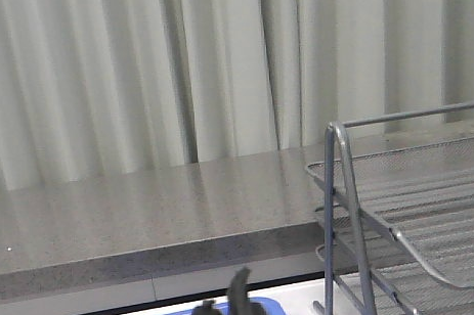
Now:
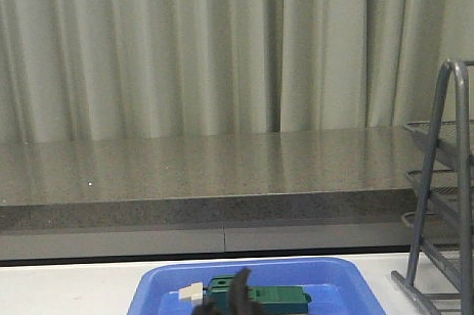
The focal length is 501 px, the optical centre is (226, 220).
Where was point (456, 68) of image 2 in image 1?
[337, 130]
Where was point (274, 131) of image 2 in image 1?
[193, 162]
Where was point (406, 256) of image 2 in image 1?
[326, 282]
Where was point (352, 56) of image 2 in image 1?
[257, 85]
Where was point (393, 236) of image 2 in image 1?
[312, 264]
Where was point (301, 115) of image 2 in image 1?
[217, 144]
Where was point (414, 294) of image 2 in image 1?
out of view
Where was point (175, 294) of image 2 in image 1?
out of view
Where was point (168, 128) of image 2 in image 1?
[86, 170]
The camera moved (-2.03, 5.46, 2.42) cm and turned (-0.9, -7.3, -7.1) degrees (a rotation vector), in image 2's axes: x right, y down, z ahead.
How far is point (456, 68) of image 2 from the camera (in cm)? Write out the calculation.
In image 1: (337, 130)
Lens distortion: small
Without the rotation = (337, 130) rotated by (0.9, 7.3, 7.1) degrees = (418, 137)
Disparity in y = 137 - 68 = 69 px
Pixels from centre = 137 - 220 = -83 px
Depth = (focal length × move down - pixels from centre × move ahead) / disparity = (501 × 5.46 - (-83) × 2.42) / 69 = (2735.46 - (-200.86)) / 69 = 2936.32 / 69 = 42.6 cm
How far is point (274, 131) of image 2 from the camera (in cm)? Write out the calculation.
In image 1: (193, 162)
Lens distortion: small
Without the rotation = (193, 162) rotated by (0.9, 7.3, 7.1) degrees = (265, 154)
Disparity in y = 154 - 131 = 23 px
Pixels from centre = 154 - 220 = -66 px
Depth = (focal length × move down - pixels from centre × move ahead) / disparity = (501 × 5.46 - (-66) × 2.42) / 23 = (2735.46 - (-159.72)) / 23 = 2895.18 / 23 = 125.9 cm
